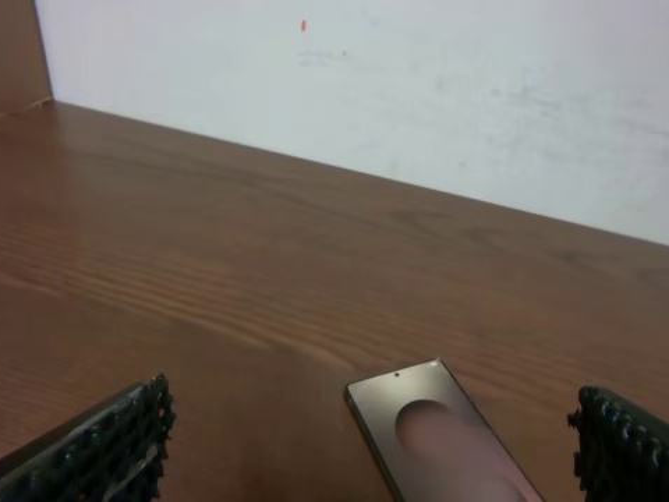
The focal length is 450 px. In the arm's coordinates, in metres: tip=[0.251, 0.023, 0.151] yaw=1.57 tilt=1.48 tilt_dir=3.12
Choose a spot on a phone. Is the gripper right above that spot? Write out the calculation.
Phone: at (449, 445)
Where the gripper would land: below the picture
Offset right in the picture: about 0.074 m
Offset up in the picture: about 0.115 m
Picture right, in the arm's axes = (cos(yaw), sin(yaw)) = (cos(1.57), sin(1.57)) = (0.001, 1.000)
Picture up, in the arm's axes = (-sin(yaw), cos(yaw)) = (-1.000, 0.001)
Move = offset right * picture right + offset up * picture up = 0.074 * (0.001, 1.000) + 0.115 * (-1.000, 0.001) = (-0.115, 0.074) m
Goal = tip + move = (0.251, 0.023) + (-0.115, 0.074) = (0.136, 0.097) m
Length of the move = sqrt((-0.115)^2 + 0.074^2) = 0.137 m
Lined up (within 0.02 m)? 0.137 >= 0.02, so no
